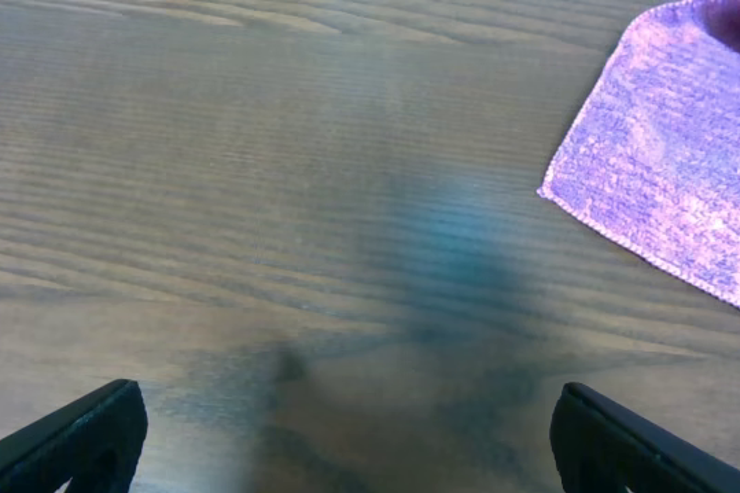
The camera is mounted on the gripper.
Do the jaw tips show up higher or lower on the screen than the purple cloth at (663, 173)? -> In the camera image, the jaw tips appear lower than the purple cloth at (663, 173).
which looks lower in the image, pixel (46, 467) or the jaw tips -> Pixel (46, 467) is lower in the image.
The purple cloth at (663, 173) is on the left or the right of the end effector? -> Right!
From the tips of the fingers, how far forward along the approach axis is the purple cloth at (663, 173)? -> It's 5.6 inches.
